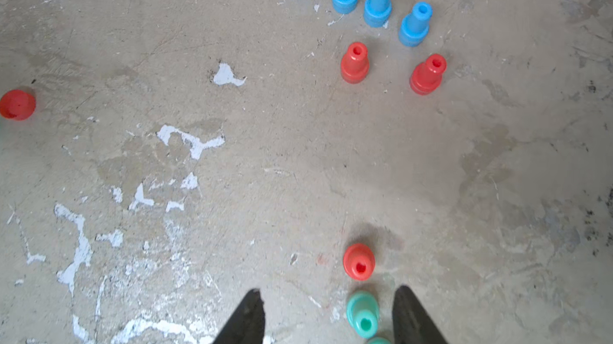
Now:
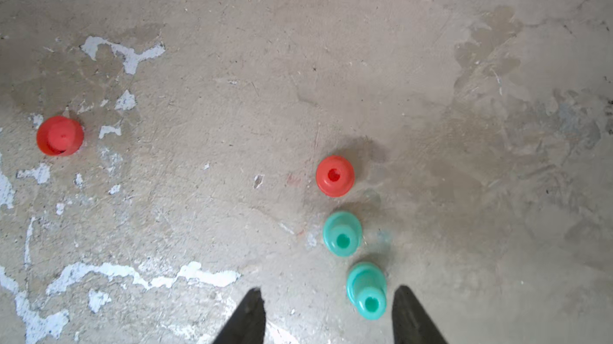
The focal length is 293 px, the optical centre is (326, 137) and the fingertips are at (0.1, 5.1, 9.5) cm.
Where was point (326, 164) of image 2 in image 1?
[351, 248]
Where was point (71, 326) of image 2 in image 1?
out of view
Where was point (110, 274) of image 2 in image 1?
[166, 330]
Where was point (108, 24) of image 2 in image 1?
[180, 116]
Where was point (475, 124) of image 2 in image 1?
[475, 223]
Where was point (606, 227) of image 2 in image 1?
[584, 322]
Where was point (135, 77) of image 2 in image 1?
[199, 162]
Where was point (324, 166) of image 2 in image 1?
[349, 250]
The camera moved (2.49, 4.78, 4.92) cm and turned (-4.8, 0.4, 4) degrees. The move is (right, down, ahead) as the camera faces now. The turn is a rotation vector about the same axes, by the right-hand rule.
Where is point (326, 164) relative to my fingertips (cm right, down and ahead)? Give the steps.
Match in image 1: (351, 248)
Lens distortion: small, but non-square pixels can throw off triangulation
Estimated depth ≈ 17.4 cm
Right of the camera = (x - centre x) × depth / focal length = (326 - 326) × 17.4 / 293 = 0.0 cm
Down from the camera = (y - centre y) × depth / focal length = (164 - 137) × 17.4 / 293 = 1.6 cm
Offset = (right, down, depth) - fingertips = (0.0, 1.6, 17.4) - (0.1, 5.1, 9.5) = (-0.1, -3.5, 7.9) cm
Would the fingertips close on that exact spot? no
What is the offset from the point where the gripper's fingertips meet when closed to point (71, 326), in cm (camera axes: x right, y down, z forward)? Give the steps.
Match in image 1: out of view, so can't triangulate
Estimated depth ≈ 19.5 cm
Right of the camera ≈ -17.1 cm
Down from the camera ≈ 11.7 cm
Offset = (right, down, depth) - fingertips = (-17.1, 11.7, 19.5) - (0.1, 5.1, 9.5) = (-17.2, 6.6, 10.0) cm
Would the fingertips close on that exact spot? no
